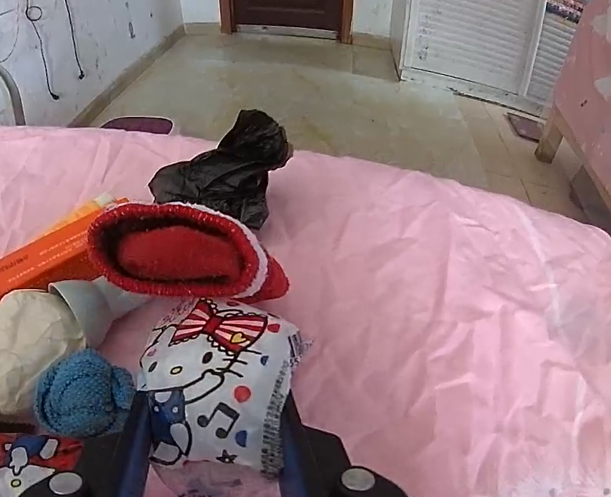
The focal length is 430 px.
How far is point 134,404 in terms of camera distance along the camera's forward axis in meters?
0.101

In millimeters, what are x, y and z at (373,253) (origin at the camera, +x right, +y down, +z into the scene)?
(34, 2, 212)

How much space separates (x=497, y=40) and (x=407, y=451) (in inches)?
100.97

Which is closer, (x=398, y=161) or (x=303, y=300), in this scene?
(x=303, y=300)

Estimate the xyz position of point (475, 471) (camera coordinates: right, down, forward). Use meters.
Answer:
(0.069, 0.080, 0.138)

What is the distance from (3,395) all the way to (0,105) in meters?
1.509

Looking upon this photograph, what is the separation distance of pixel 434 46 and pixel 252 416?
2543 millimetres

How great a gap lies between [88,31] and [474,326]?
6.781ft

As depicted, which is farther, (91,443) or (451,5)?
(451,5)

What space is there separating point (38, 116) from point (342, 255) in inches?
65.36

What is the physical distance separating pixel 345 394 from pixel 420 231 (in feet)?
0.336

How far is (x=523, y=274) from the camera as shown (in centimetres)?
21.0

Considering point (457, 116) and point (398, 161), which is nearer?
point (398, 161)

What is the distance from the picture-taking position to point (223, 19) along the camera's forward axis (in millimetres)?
2724

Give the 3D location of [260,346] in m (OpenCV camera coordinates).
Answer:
(-0.011, 0.025, 0.109)

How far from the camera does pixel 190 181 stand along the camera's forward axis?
7.70 inches

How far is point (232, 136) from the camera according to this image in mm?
207

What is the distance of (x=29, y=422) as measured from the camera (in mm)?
119

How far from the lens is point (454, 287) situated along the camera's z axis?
198 mm

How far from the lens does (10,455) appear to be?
0.100 meters

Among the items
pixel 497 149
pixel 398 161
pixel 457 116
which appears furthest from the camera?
pixel 457 116

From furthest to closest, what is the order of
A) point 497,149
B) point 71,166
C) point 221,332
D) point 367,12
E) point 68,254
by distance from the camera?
1. point 367,12
2. point 497,149
3. point 71,166
4. point 68,254
5. point 221,332

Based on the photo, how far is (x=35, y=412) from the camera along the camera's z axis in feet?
0.389
